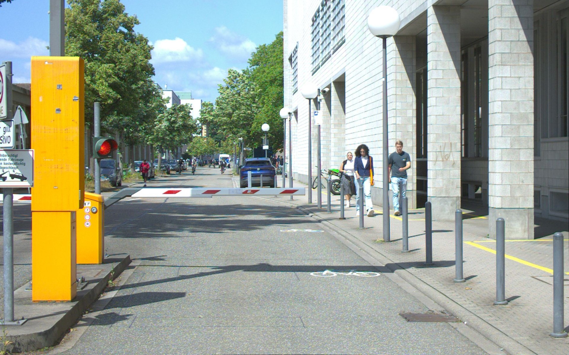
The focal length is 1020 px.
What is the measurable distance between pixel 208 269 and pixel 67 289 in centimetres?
439

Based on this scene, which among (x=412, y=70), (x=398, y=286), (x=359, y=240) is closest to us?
(x=398, y=286)

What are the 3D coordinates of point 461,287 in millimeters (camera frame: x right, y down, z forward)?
(2035, 1292, 11556)

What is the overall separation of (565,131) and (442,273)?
1066 centimetres

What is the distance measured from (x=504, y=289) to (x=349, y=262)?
12.2 feet

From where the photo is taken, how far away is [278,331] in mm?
8806

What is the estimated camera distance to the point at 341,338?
8599 mm

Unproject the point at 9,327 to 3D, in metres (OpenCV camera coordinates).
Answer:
(-1.98, 1.11, 7.35)

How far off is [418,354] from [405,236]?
1061cm

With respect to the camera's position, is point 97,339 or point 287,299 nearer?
point 97,339

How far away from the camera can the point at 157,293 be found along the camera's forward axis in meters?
11.1

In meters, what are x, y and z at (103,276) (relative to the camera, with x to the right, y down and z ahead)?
(-2.03, 1.16, 11.53)

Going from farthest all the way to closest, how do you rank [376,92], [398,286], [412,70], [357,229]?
[376,92]
[412,70]
[357,229]
[398,286]

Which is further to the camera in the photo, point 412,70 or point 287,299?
point 412,70

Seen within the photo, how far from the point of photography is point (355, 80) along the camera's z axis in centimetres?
3859

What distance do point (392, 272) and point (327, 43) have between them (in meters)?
38.7

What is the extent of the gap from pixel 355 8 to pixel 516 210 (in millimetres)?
22675

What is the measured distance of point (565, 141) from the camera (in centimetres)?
2183

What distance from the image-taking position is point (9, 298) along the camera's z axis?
1052cm

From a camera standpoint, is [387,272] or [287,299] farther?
[387,272]

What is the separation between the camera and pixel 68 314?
873 centimetres

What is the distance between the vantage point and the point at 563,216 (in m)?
22.1

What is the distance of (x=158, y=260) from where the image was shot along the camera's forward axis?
14518 millimetres
